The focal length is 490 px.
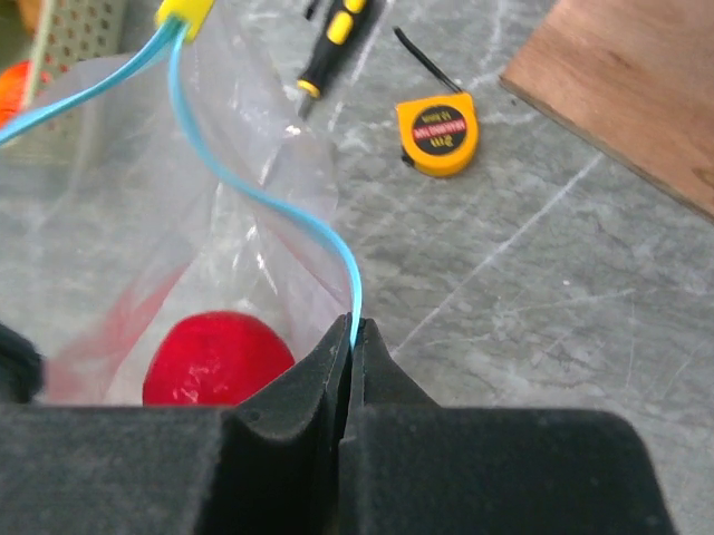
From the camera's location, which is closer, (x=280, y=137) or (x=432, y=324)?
(x=432, y=324)

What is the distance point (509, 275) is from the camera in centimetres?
34.7

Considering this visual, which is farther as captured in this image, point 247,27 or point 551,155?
point 247,27

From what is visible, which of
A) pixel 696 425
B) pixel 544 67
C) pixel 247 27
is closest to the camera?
pixel 696 425

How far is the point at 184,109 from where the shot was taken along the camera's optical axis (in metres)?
0.405

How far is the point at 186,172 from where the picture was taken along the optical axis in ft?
1.308

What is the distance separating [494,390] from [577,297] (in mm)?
89

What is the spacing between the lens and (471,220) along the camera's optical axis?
357 mm

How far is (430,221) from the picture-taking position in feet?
1.186

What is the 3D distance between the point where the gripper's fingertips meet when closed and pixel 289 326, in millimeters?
224

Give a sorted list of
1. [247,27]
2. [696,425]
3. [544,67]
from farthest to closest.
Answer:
[247,27] → [544,67] → [696,425]

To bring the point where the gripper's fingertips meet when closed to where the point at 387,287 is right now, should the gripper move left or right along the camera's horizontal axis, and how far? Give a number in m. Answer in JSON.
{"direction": "right", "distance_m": 0.024}

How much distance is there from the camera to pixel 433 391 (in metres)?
0.343

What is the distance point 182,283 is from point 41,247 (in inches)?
5.16

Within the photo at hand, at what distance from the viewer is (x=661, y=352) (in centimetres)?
32.3

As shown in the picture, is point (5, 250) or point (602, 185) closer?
point (602, 185)

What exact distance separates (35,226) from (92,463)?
0.461 metres

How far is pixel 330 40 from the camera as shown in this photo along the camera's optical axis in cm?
37.2

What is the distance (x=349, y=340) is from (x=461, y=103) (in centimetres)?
28.3

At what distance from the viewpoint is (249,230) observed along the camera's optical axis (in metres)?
0.383

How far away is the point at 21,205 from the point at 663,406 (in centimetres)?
52.4

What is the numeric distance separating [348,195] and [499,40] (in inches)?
6.72

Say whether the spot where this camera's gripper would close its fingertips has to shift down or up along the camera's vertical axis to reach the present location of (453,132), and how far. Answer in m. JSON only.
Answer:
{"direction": "up", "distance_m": 0.116}

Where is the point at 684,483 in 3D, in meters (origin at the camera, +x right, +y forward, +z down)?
(0.216, 0.309, 0.143)

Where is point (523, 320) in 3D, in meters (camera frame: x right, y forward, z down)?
(0.119, 0.341, 0.038)

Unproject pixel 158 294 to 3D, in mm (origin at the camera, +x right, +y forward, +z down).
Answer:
(-156, 386, 21)

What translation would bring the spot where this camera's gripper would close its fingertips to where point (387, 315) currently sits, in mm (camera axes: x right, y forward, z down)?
(23, 206, 18)
